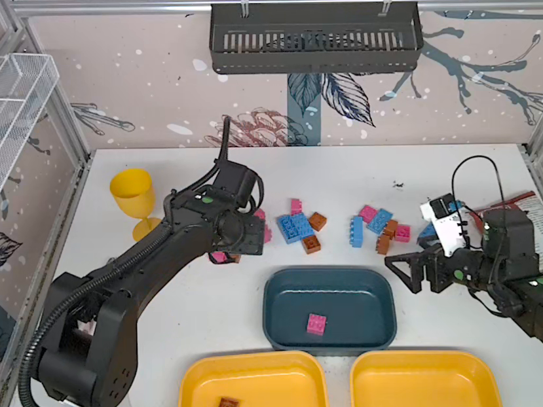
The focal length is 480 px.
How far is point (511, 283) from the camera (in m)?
0.634
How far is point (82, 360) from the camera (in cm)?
48.5
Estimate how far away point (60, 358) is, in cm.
48.9
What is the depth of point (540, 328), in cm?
59.1
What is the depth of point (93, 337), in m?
0.473
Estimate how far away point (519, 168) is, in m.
1.233
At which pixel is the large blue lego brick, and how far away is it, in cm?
(295, 227), 107.2 cm
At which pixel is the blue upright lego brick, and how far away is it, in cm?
(357, 230), 106.2 cm
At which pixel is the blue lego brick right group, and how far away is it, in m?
(382, 216), 1.106 m
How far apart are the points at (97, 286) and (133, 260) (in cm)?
5.3
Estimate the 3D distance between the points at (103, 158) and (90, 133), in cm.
7.1
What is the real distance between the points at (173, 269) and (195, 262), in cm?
4.1
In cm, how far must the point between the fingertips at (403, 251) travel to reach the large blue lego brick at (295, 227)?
29.6
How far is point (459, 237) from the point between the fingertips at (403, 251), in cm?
12.0
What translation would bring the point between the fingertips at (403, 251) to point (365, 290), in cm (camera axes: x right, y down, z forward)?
-4.4, 9.7, 13.2
